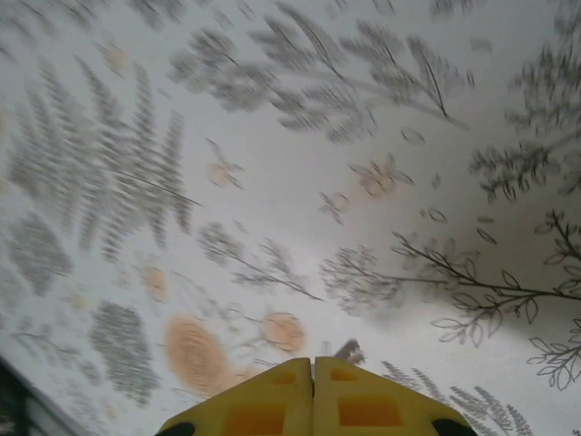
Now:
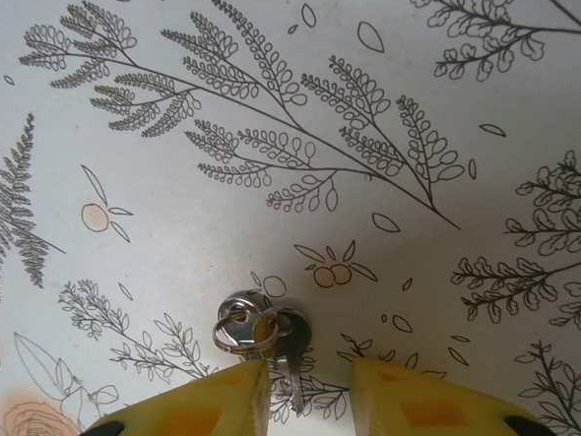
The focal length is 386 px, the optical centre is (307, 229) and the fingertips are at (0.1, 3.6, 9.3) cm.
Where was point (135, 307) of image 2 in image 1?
[246, 237]
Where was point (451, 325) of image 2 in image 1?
[476, 209]
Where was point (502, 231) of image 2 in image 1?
[503, 123]
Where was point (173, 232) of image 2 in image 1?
[267, 175]
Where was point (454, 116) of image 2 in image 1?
[450, 40]
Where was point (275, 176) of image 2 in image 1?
[331, 118]
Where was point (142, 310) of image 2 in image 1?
[251, 238]
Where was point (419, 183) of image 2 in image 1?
[432, 99]
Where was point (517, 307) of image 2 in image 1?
[527, 184]
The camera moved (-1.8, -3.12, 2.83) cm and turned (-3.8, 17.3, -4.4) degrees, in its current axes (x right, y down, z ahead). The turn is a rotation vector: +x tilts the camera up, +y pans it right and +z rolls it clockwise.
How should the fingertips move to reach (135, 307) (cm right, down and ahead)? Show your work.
In image 1: (246, 237)
Lens distortion: small
With the camera's turn undone = (246, 237) rotated by (3.8, -17.3, 4.4) degrees = (117, 201)
Shift in y = 201 - 307 = -106 px
Pixels from centre = 201 - 229 = -28 px
Depth = (focal length * move down - pixels from centre * move ahead) / shift = (386 * (-3.12) - (-28) * 2.83) / (-106) = (-1204.32 - (-79.24)) / (-106) = -1125.08 / (-106) = 10.6 cm
Right of the camera = (x - centre x) * depth / focal length = (135 - 307) * 10.6 / 386 = -4.7 cm
Down from the camera = (y - centre y) * depth / focal length = (307 - 229) * 10.6 / 386 = 2.1 cm
Offset = (right, down, depth) - fingertips = (-4.7, 2.1, 10.6) - (0.1, 3.6, 9.3) = (-4.8, -1.5, 1.3) cm
Between the fingers? no
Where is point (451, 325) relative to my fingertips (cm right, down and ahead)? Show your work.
In image 1: (476, 209)
Lens distortion: small
With the camera's turn undone = (476, 209) rotated by (3.8, -17.3, 4.4) degrees = (352, 193)
Shift in y = 193 - 325 = -132 px
Pixels from centre = 193 - 229 = -36 px
Depth = (focal length * move down - pixels from centre * move ahead) / shift = (386 * (-3.12) - (-36) * 2.83) / (-132) = (-1204.32 - (-101.88)) / (-132) = -1102.44 / (-132) = 8.4 cm
Right of the camera = (x - centre x) * depth / focal length = (451 - 307) * 8.4 / 386 = 3.1 cm
Down from the camera = (y - centre y) * depth / focal length = (325 - 229) * 8.4 / 386 = 2.1 cm
Offset = (right, down, depth) - fingertips = (3.1, 2.1, 8.4) - (0.1, 3.6, 9.3) = (3.0, -1.5, -0.9) cm
Between the fingers? maybe
